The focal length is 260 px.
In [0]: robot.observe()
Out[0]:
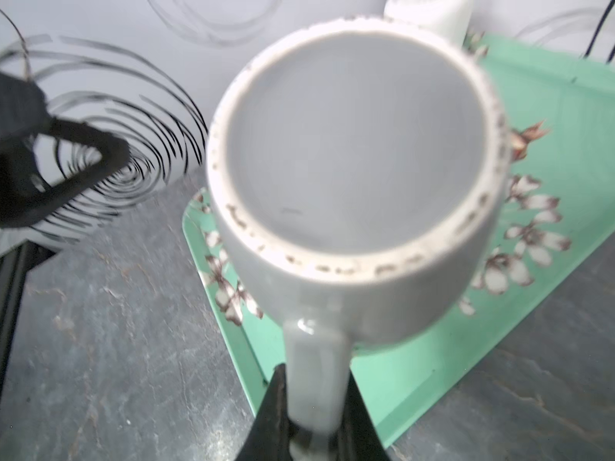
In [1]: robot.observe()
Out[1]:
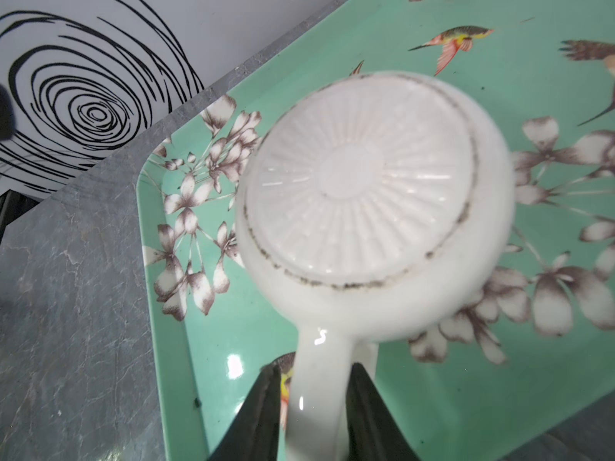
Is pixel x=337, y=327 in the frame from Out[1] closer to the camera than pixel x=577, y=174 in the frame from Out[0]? Yep
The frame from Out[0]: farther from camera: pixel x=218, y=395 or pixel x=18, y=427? Pixel x=18, y=427
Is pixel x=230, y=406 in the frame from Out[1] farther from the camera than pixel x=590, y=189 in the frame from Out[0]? Nope
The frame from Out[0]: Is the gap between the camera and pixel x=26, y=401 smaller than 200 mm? Nope
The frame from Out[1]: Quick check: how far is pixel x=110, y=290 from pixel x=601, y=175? Approx. 356 mm
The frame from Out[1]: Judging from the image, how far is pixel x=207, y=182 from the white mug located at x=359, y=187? Approx. 189 mm
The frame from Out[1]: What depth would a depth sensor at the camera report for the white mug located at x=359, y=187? Approx. 89 mm
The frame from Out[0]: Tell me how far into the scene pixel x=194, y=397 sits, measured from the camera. Approx. 225 mm
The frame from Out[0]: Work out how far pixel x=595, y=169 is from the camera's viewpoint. Approx. 217 mm
